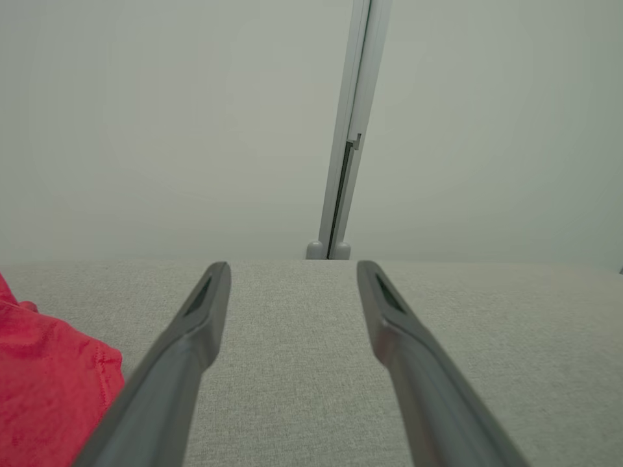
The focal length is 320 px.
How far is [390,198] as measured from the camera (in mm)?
768

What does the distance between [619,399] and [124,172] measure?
80.2 centimetres

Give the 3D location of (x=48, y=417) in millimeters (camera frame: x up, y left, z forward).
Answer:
(-102, 145, 161)

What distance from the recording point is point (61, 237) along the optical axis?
664mm

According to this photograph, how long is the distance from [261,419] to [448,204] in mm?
718

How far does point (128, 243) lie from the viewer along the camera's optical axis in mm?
700

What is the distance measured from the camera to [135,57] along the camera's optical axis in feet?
1.82

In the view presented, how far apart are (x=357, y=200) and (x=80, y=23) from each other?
0.62m

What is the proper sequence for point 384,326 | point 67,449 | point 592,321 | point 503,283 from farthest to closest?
point 503,283 → point 592,321 → point 67,449 → point 384,326

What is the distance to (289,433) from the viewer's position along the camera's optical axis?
212mm

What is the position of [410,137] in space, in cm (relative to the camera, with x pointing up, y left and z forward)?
(21.0, -21.9, 71.2)

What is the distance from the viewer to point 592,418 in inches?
10.09

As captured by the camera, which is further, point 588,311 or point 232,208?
point 232,208

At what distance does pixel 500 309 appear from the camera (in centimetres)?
39.5

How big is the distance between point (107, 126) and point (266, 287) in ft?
1.57

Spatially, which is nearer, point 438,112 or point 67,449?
point 67,449

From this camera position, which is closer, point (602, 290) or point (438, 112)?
point (602, 290)

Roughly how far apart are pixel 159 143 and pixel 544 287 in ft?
2.34

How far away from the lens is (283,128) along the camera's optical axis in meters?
0.66

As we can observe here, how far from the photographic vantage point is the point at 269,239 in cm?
76.2

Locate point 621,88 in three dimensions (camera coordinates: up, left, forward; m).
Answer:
(0.338, -0.721, 0.730)

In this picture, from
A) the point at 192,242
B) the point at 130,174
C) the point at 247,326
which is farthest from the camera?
the point at 192,242

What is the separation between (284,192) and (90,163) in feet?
1.29
